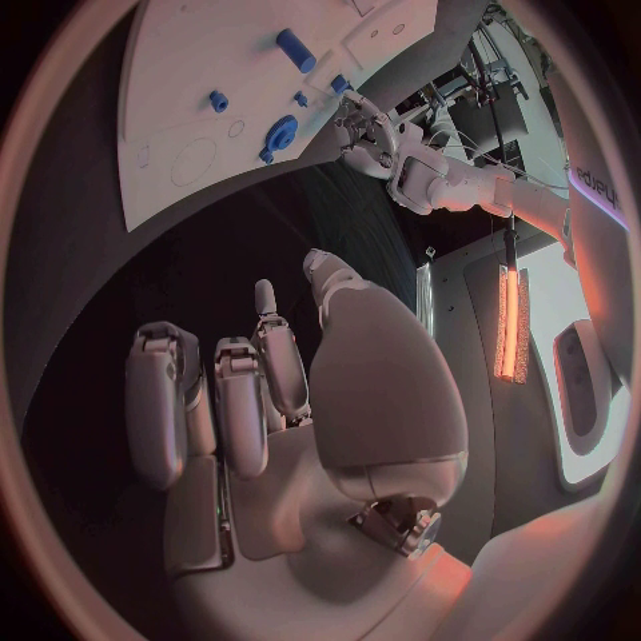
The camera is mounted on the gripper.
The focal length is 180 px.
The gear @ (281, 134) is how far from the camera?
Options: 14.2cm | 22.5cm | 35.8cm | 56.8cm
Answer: 22.5cm
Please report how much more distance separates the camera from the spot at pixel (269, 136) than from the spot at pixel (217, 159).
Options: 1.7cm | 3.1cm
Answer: 3.1cm
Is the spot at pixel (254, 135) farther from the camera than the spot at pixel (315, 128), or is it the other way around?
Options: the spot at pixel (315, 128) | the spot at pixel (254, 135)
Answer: the spot at pixel (315, 128)
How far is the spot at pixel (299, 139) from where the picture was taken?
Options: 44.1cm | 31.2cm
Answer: 31.2cm
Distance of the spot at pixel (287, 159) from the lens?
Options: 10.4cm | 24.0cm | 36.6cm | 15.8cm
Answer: 36.6cm
